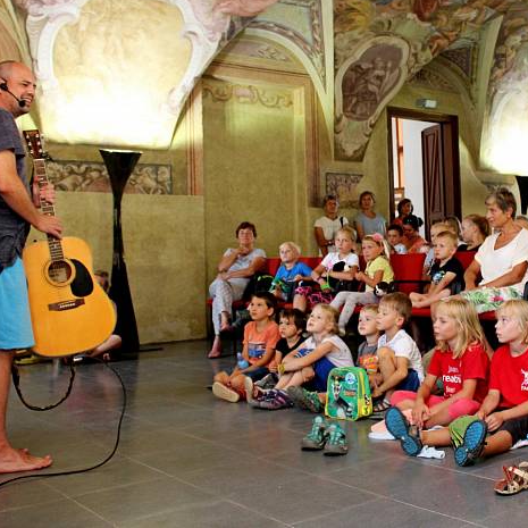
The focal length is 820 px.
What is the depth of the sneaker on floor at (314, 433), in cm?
474.6
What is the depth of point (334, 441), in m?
4.629
